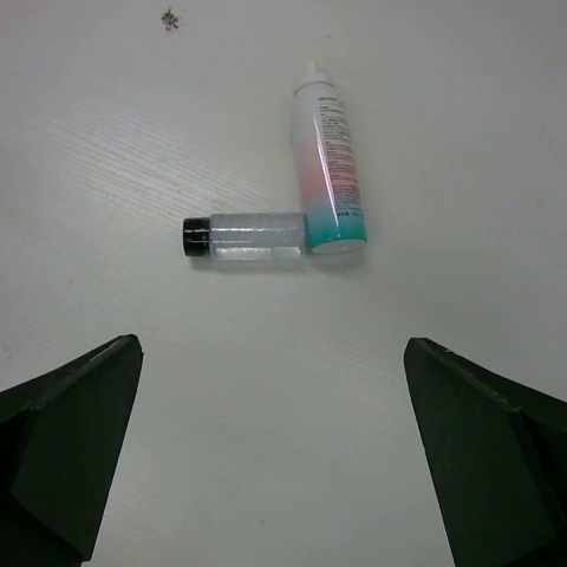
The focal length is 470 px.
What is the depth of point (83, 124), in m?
0.385
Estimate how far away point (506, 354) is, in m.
0.355
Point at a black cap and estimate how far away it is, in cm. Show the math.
Pixel: (196, 229)
Edge pixels: (196, 217), (196, 256)
Span in pixels = 256 − 217 = 39 px
True span ≈ 2.8 cm
Depth = focal length × true span / span in pixels = 470 × 2.8 / 39 = 33.7 cm
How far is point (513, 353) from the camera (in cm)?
35.5
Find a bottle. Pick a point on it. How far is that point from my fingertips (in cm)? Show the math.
Where the fingertips would meet: pixel (270, 346), depth ≈ 14.9 cm
Bottle: pixel (325, 162), depth ≈ 33.8 cm
Forward = object depth − fingertip depth = 33.8 − 14.9 = 18.9 cm
Right of the fingertips ≈ 4.0 cm
Down from the fingertips ≈ -10.7 cm
Straight-line distance = √(forward² + right² + down²) = √(18.9² + 4.0² + (-10.7)²) = 22.1 cm
